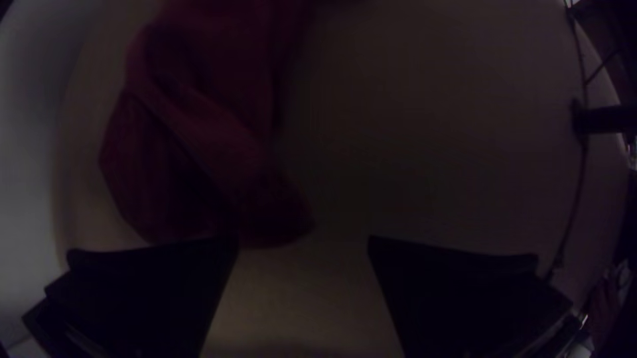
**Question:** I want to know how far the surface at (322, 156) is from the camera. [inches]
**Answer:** 6.0 inches.

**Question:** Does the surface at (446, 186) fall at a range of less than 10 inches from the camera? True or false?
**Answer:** True.

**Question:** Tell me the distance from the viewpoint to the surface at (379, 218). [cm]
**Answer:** 15.0 centimeters.

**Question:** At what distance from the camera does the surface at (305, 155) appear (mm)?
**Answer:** 155 millimeters.

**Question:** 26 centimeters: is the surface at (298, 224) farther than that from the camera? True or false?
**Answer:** False.

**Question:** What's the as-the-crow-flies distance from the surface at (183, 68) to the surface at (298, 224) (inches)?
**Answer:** 5.2 inches.

